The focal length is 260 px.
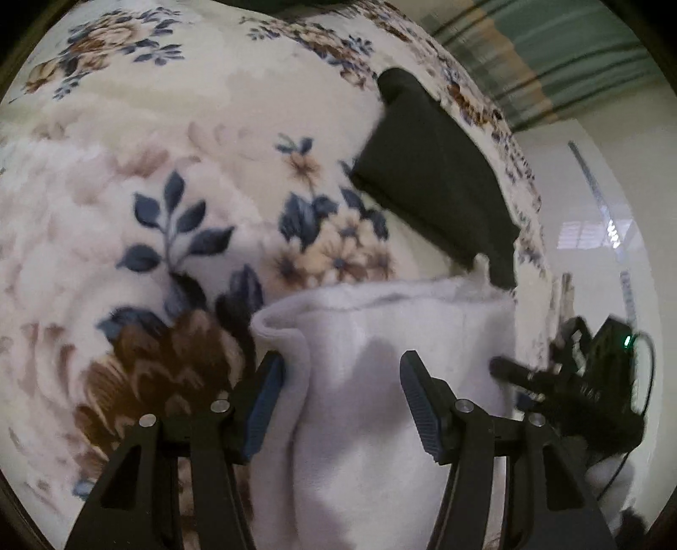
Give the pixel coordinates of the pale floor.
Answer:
(592,212)

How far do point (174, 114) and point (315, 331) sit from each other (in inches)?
7.34

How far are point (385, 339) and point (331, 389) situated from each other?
1.75 inches

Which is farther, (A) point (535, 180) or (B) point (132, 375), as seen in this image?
(A) point (535, 180)

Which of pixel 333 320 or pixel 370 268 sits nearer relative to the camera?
pixel 333 320

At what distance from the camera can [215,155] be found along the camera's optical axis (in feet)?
0.489

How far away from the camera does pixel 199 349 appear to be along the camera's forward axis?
0.120 metres

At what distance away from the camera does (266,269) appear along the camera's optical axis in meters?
0.156

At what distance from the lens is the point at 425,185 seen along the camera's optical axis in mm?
249

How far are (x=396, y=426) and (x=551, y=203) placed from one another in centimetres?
114.1

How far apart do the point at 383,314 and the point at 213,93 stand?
0.218 m

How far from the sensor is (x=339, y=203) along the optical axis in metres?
0.203

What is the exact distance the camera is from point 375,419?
0.131m

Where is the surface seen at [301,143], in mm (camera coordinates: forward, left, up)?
(193, 34, 120)

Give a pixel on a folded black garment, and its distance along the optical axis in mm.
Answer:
(431,178), 255 mm

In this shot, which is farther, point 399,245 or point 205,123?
point 399,245

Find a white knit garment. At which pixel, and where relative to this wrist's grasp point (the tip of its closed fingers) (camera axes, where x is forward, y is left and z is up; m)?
[380, 339], offset (0.014, -0.022, 0.005)

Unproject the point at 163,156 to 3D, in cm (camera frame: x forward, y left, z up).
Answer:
(12.6, 11.7, 8.5)

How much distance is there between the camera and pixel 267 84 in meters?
0.184

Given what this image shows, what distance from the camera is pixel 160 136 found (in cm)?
12.5

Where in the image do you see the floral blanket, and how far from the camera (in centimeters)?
(169, 169), 12.8 centimeters
